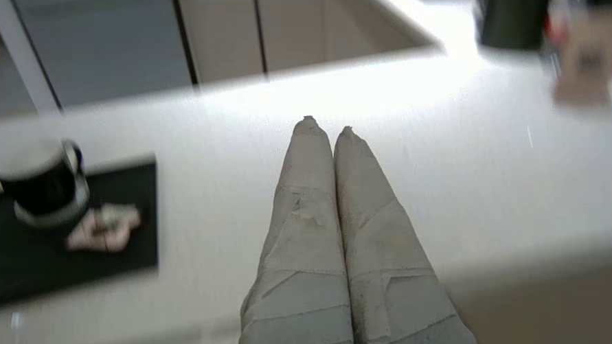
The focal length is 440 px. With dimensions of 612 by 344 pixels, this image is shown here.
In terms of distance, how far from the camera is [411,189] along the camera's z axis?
624 millimetres

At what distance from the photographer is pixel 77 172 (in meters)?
0.645

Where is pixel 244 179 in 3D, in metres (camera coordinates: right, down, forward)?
(-0.094, 0.012, 0.668)

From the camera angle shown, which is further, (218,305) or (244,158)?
(244,158)

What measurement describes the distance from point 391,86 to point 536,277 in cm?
45.5

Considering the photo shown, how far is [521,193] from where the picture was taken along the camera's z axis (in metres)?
0.604

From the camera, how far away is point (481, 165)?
0.657 m

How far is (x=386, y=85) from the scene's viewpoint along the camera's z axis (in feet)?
2.856

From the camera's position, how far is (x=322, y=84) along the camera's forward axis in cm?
89.1

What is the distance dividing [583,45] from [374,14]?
0.891 metres

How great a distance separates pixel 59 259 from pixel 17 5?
1.558 meters

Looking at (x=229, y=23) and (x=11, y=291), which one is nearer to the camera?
(x=11, y=291)

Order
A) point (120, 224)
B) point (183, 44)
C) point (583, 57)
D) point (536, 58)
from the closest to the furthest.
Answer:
point (120, 224), point (583, 57), point (536, 58), point (183, 44)

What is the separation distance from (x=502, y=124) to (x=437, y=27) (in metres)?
0.453

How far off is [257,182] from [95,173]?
27.2 centimetres

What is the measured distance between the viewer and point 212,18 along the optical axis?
1.925m

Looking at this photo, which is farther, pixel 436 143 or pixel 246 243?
pixel 436 143

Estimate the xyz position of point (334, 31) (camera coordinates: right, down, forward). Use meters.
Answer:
(0.128, -0.634, 2.016)

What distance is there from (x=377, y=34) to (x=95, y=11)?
44.09 inches

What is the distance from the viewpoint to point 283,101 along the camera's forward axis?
2.789ft

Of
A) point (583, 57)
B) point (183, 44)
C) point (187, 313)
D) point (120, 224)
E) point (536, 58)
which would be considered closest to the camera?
point (187, 313)

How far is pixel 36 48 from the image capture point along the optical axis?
5.804 feet

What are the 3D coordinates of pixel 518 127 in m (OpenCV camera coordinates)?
(0.345, -0.072, 0.728)
